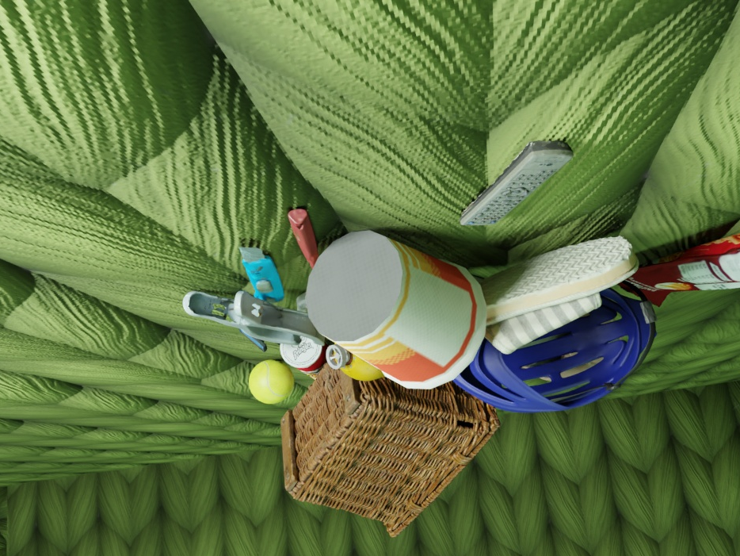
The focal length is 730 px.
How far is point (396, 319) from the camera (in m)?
0.57
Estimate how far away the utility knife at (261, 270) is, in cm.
66.4
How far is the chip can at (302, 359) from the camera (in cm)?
99.5
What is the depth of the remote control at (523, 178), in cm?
53.4
